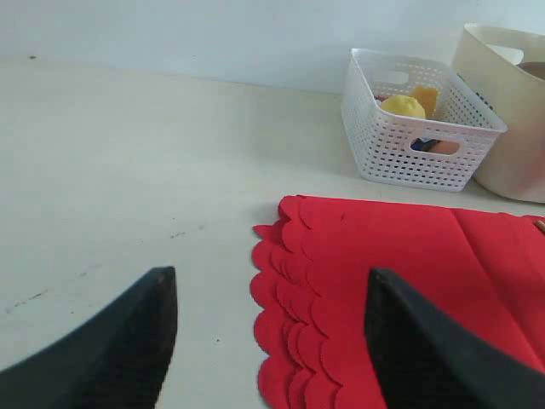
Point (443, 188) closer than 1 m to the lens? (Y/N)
Y
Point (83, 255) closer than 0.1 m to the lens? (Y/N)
N
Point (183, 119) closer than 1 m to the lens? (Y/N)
Y
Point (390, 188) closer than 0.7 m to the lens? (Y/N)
Y
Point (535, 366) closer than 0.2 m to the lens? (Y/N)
N
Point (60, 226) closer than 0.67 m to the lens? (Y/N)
Y
